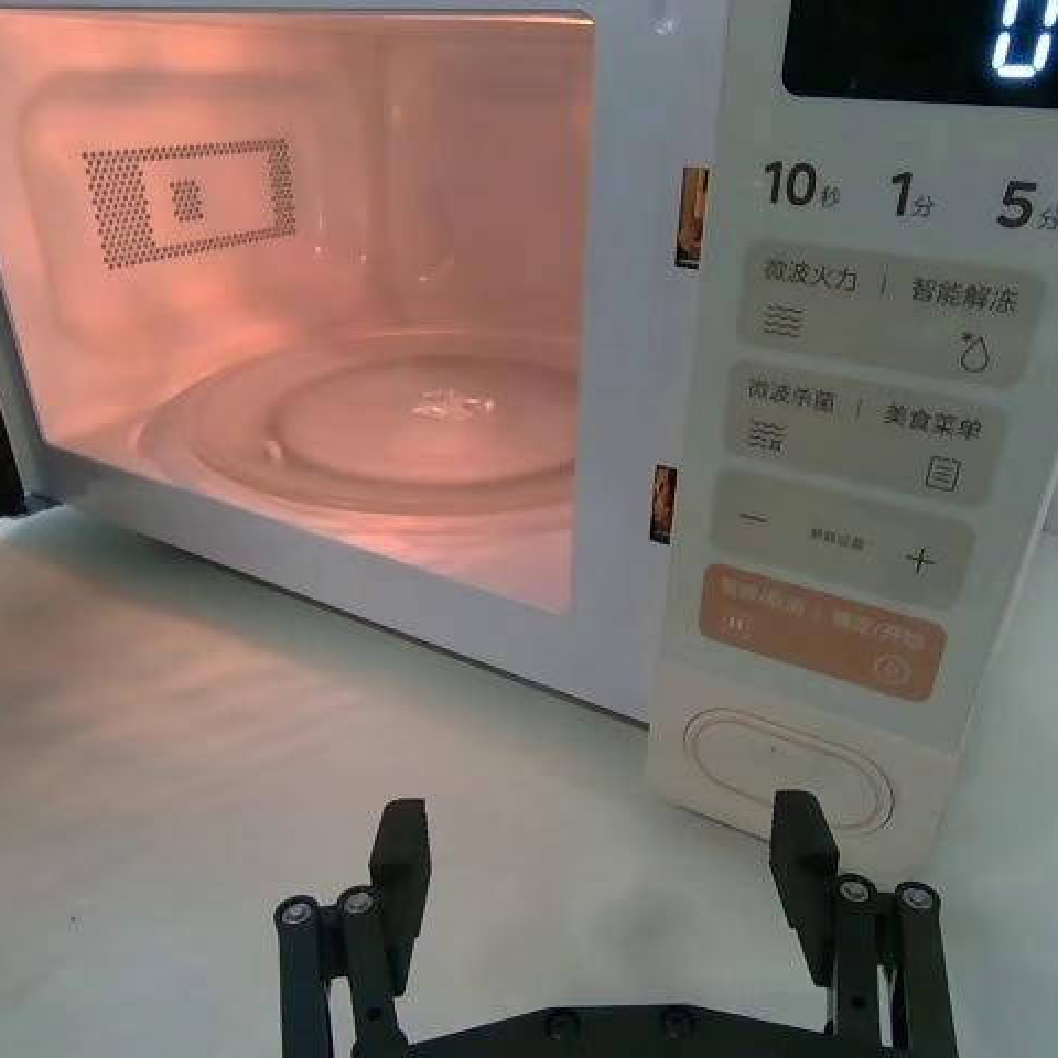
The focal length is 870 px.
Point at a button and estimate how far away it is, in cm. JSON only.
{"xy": [748, 754], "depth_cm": 24.4}
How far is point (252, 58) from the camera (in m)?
0.470
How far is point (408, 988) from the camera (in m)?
0.226
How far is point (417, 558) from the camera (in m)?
0.321
